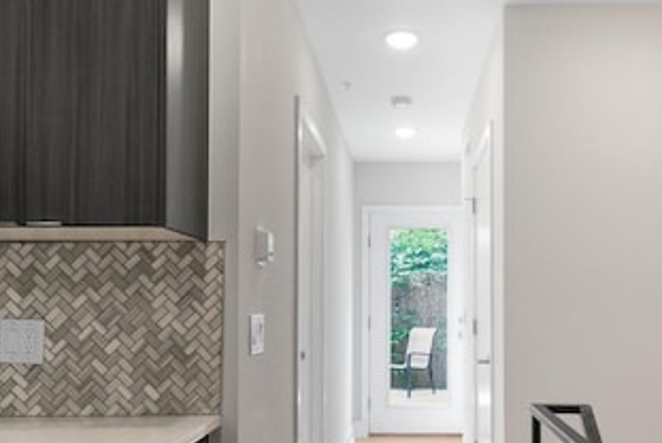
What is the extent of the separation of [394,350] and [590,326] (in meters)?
3.81

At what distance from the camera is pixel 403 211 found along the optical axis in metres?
7.03

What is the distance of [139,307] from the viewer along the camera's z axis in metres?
2.22

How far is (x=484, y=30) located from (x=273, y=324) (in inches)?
72.1

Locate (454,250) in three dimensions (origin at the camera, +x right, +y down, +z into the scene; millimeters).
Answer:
(1124, 265, 6971)

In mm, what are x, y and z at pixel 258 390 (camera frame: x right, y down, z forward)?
(-230, 545, 2476)

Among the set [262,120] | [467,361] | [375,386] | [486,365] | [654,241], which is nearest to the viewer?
[262,120]

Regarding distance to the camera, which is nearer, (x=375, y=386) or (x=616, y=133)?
(x=616, y=133)

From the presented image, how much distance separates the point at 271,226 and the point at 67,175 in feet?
3.33

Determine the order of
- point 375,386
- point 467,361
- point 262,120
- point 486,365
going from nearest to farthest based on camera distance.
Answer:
point 262,120, point 486,365, point 467,361, point 375,386

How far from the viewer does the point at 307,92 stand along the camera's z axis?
390 centimetres

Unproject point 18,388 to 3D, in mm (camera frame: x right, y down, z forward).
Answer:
(-869, 471, 2213)

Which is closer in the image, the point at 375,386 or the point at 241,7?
the point at 241,7

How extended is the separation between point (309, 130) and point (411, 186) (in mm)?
3222

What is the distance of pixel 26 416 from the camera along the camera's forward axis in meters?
2.20

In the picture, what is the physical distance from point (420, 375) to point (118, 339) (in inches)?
197

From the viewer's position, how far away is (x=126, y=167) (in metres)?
1.89

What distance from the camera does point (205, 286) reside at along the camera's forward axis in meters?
2.21

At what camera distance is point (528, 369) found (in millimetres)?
3219

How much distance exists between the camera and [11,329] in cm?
223

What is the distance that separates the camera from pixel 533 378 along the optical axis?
321 cm

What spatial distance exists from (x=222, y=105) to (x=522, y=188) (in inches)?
60.4

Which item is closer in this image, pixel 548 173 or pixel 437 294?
pixel 548 173
